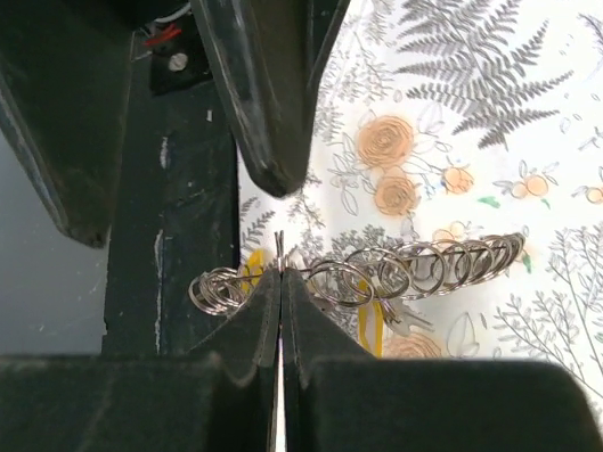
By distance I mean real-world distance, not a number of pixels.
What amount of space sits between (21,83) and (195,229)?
0.25 m

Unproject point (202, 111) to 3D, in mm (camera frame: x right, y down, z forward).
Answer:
(-86, -100, 385)

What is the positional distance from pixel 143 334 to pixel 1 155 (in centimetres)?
30.6

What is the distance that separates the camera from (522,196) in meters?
0.27

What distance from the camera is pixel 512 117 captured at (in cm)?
28.1

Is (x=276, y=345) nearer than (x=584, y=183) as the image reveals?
Yes

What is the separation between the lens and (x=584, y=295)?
0.24m

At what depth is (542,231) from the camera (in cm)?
25.5

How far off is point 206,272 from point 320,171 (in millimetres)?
112

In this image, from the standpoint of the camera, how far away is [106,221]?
0.11 metres

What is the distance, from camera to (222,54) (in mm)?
76

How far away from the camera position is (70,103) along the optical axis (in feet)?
0.35

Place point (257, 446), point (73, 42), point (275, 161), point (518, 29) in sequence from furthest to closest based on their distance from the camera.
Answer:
point (518, 29), point (73, 42), point (275, 161), point (257, 446)

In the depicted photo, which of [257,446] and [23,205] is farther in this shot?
[23,205]

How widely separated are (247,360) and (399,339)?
206 millimetres

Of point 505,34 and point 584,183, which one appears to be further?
point 505,34

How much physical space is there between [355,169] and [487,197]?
8.7cm

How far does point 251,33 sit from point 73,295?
36.7cm

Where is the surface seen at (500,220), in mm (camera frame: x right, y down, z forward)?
(117, -3, 265)

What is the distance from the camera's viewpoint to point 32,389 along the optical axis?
32mm

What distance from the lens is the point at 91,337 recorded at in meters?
0.35

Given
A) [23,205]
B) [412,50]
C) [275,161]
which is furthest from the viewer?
[23,205]

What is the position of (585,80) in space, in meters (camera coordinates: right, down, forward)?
(0.171, -0.088, 0.272)
